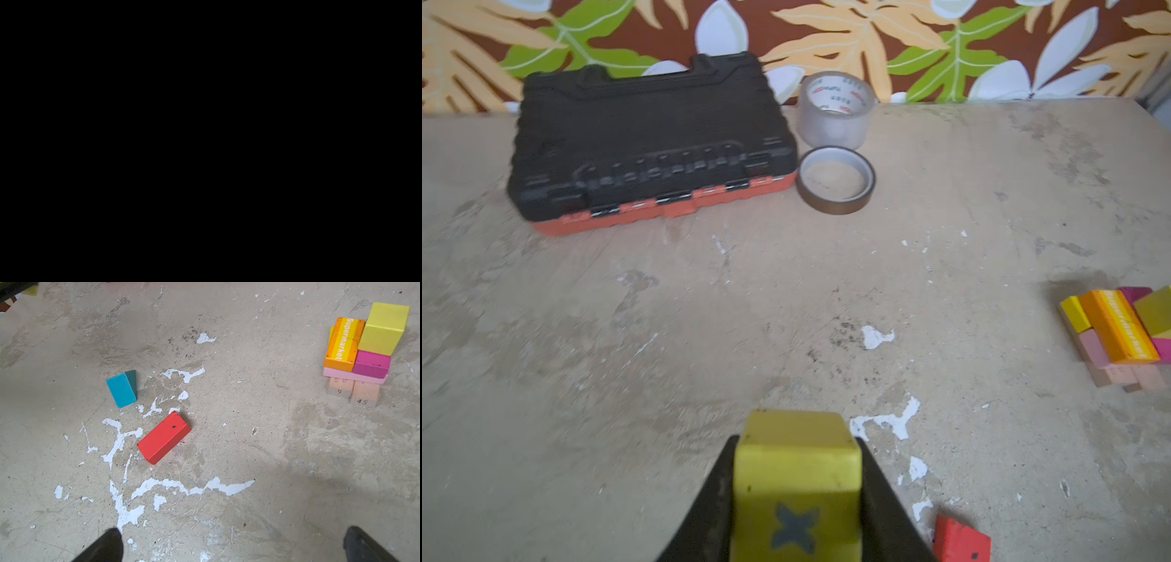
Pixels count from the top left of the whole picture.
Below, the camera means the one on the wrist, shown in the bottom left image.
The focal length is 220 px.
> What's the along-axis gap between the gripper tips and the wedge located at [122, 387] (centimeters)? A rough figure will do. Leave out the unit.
23
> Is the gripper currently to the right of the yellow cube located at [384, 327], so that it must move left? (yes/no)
No
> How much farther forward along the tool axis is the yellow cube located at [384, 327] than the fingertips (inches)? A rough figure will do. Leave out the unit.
6
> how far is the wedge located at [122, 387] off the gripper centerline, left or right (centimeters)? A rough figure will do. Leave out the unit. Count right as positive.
-15
